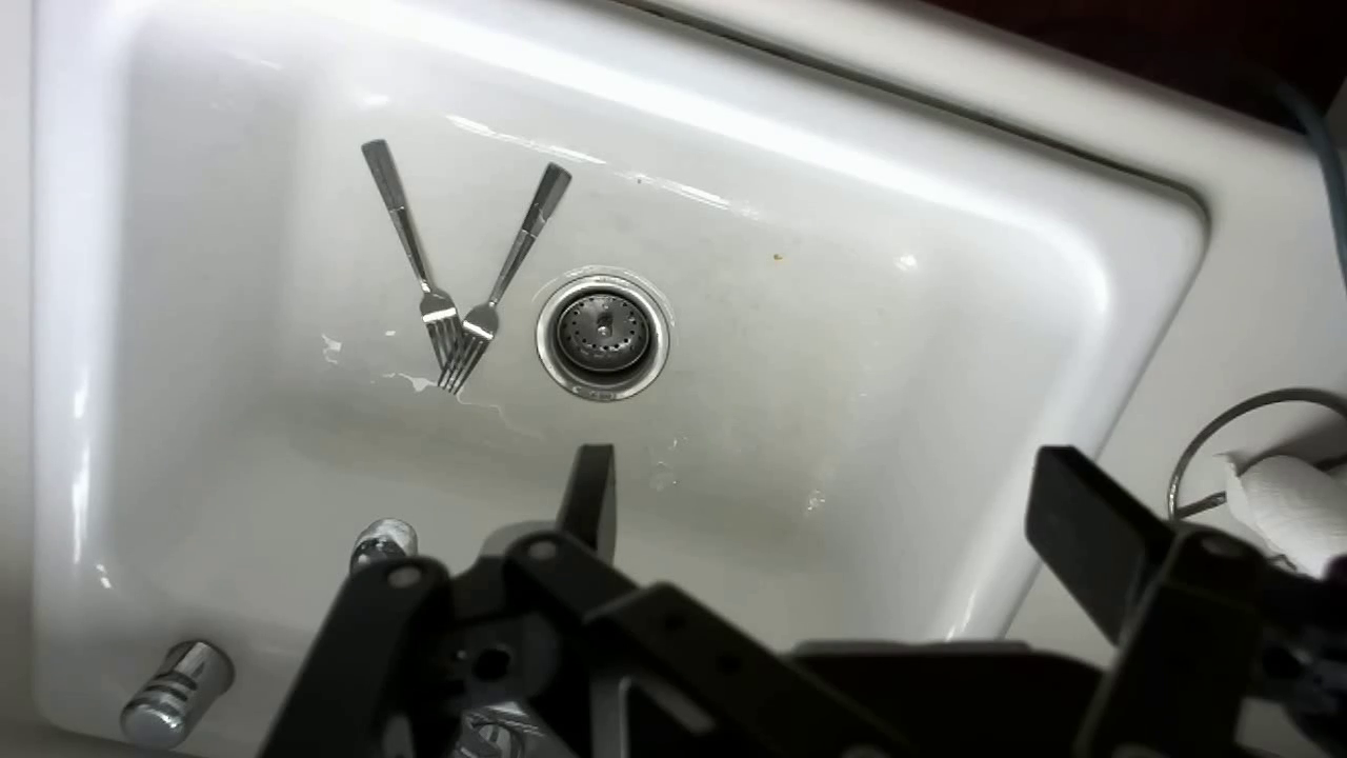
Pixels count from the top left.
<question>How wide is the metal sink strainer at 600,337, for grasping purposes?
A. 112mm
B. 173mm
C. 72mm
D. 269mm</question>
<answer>A</answer>
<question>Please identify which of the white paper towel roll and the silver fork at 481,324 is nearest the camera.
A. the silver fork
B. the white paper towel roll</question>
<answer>B</answer>
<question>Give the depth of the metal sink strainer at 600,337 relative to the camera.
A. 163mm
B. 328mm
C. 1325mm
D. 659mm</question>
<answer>D</answer>
